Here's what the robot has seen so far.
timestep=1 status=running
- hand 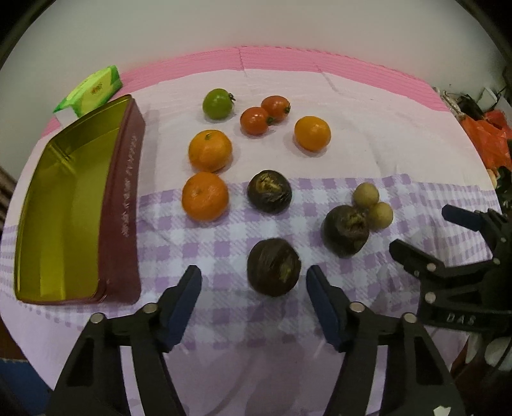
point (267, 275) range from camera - 4.9 inches
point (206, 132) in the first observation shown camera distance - 6.5 inches
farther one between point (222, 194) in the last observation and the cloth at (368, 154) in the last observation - the cloth at (368, 154) in the last observation
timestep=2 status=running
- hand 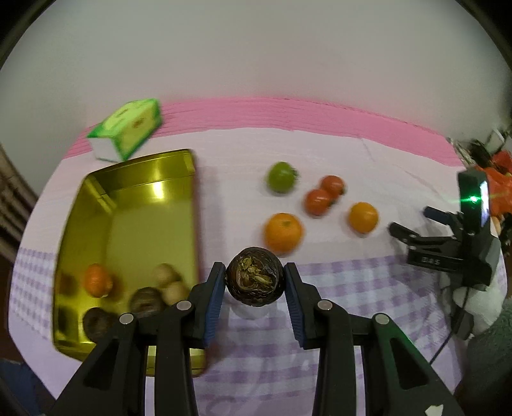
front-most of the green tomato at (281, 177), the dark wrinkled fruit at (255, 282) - the dark wrinkled fruit
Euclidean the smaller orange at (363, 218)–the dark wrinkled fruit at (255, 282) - 6.5 inches
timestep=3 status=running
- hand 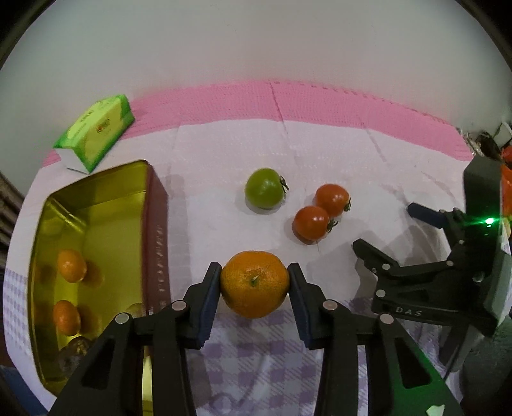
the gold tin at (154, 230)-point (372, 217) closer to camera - the gold tin at (154, 230)
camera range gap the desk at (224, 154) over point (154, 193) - 2.8 inches
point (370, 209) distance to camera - 7.7 inches
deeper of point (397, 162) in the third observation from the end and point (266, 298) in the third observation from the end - point (397, 162) in the third observation from the end
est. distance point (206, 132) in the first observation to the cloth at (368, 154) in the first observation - 7.1 inches
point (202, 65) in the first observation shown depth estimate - 11.6 inches
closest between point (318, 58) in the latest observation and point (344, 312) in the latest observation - point (344, 312) in the latest observation
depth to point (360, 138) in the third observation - 10.2 inches
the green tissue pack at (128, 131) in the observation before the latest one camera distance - 10.5 inches
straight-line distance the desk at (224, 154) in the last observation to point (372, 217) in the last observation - 7.4 inches
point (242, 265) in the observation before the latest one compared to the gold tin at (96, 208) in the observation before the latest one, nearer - point (242, 265) in the observation before the latest one
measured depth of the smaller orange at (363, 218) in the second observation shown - 8.1 inches
